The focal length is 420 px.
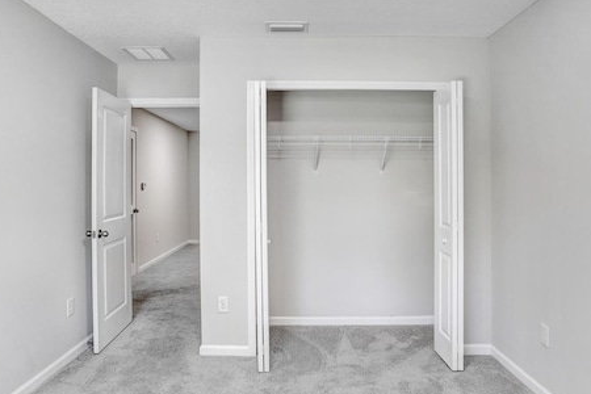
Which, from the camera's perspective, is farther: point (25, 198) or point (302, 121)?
point (302, 121)

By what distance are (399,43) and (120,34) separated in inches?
81.0

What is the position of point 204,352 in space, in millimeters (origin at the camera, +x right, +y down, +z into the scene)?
(-668, 1136, 3121)

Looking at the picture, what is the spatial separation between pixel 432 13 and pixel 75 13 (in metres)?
2.29

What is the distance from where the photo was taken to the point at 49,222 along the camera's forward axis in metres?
2.80

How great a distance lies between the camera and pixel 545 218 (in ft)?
8.00

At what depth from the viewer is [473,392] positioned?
2573 mm

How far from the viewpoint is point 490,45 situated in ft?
10.0

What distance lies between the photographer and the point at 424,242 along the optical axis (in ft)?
12.0

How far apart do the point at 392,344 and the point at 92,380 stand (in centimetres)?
211

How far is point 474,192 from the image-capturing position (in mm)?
3105

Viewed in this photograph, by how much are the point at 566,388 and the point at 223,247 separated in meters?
2.24

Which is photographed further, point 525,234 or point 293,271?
point 293,271

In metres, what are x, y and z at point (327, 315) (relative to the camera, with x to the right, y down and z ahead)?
(0.28, 1.02, 3.67)

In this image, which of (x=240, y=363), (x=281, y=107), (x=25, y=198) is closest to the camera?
(x=25, y=198)

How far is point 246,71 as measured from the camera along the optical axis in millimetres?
3068

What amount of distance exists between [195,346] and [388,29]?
2.77m

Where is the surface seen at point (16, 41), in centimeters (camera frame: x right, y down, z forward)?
(-165, -92, 244)

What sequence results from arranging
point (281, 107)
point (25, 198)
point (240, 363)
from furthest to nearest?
point (281, 107), point (240, 363), point (25, 198)

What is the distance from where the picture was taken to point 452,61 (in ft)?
10.1

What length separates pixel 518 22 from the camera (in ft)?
8.73

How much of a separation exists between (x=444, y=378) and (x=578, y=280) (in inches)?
41.6

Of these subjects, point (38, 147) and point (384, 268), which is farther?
point (384, 268)
